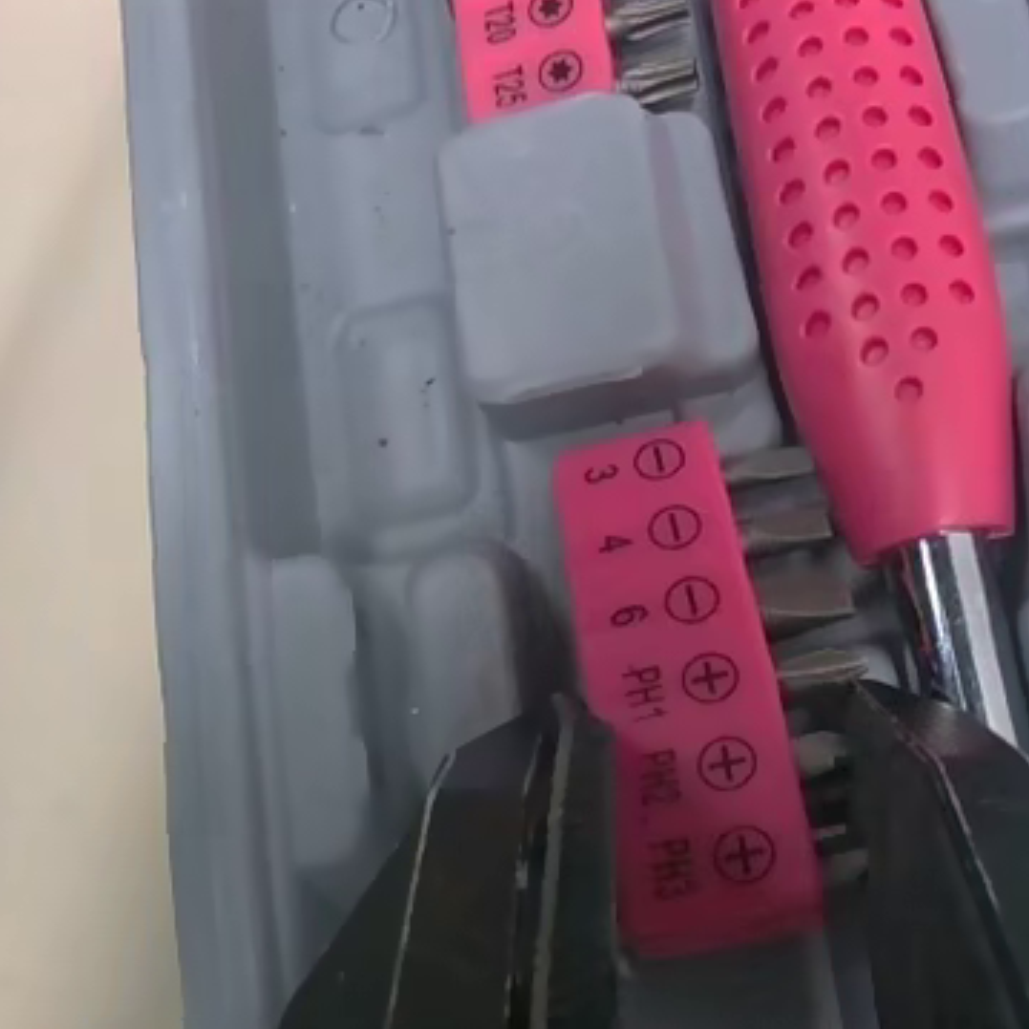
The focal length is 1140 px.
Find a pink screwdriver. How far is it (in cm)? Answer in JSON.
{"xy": [852, 236], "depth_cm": 10.5}
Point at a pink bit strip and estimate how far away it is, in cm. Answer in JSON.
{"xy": [654, 577], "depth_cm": 10.3}
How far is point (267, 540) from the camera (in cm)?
11.2
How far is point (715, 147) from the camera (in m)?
0.12
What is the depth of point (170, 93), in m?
0.12
